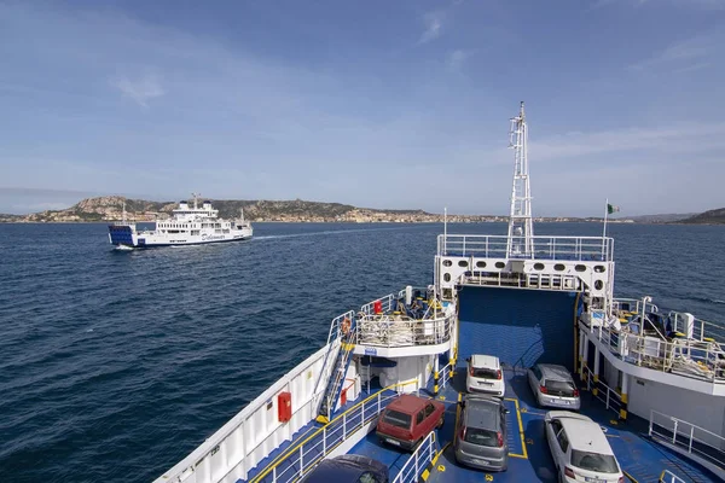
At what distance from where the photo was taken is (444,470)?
33.4ft

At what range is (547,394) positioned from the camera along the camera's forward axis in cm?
1311

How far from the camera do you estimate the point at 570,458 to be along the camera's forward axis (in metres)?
9.12

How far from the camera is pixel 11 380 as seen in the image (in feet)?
74.3

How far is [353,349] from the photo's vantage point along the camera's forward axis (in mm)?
13250

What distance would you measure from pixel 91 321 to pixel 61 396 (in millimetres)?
16736

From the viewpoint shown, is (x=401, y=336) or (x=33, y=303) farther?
(x=33, y=303)

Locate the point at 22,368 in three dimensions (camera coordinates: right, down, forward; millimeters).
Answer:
(-21532, 8070, 24438)

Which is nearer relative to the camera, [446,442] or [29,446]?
[446,442]

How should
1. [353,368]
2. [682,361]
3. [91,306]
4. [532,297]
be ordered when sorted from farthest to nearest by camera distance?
[91,306] → [532,297] → [353,368] → [682,361]

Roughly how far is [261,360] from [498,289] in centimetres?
1670

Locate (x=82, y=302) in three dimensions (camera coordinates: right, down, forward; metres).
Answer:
(-30.93, 6.75, 42.69)

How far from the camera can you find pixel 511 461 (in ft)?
34.7

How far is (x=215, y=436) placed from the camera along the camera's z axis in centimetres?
878

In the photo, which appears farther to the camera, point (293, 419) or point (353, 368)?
point (353, 368)

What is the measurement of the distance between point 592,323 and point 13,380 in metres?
30.6

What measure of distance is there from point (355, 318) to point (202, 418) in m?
10.2

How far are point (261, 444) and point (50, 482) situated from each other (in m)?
10.7

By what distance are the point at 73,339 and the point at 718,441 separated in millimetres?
37785

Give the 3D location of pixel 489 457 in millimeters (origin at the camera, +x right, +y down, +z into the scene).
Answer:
(3243, 5487, 9820)

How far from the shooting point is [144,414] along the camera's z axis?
1902 cm

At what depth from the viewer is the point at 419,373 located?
1479 centimetres

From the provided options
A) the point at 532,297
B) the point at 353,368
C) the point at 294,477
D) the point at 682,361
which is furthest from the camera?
the point at 532,297
